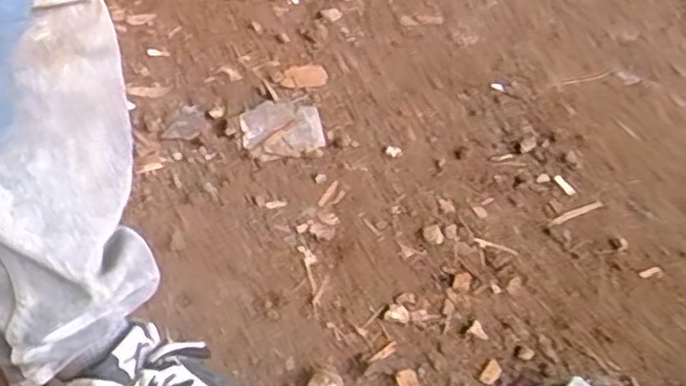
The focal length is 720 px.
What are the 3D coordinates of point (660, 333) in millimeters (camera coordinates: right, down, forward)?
(308, 136, 697)

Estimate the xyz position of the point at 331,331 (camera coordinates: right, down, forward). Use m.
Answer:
(-0.011, 0.131, 0.683)

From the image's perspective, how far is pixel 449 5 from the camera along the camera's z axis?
1.154m

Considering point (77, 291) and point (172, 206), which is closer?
point (77, 291)

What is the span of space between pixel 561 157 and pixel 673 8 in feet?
1.313

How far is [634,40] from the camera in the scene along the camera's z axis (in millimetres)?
1072

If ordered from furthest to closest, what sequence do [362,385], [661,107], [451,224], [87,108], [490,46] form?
[490,46], [661,107], [451,224], [362,385], [87,108]

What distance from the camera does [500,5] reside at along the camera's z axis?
3.795 feet

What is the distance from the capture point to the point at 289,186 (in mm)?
831

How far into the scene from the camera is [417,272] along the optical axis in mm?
744

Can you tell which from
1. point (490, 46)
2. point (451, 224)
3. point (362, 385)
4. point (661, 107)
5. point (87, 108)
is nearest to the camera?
point (87, 108)

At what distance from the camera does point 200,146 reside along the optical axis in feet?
2.869

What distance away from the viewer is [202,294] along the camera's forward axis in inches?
27.84

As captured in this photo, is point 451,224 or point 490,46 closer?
point 451,224

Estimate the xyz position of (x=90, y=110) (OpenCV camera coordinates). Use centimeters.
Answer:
(-15.6, -5.1, 44.5)

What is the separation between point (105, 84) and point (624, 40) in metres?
0.861

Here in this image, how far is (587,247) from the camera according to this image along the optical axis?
0.778 metres

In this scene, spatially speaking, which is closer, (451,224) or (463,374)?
(463,374)

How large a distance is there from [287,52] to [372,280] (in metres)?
0.455

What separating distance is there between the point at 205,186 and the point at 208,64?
270 millimetres

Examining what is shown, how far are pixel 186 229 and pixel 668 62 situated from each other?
0.724 metres

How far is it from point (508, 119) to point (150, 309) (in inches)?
20.37

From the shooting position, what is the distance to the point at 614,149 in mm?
896
